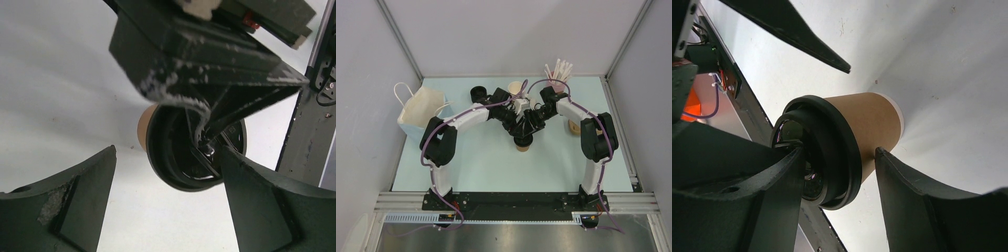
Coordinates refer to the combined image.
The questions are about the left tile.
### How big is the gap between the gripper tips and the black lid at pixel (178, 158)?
Looks like 1.0 centimeters.

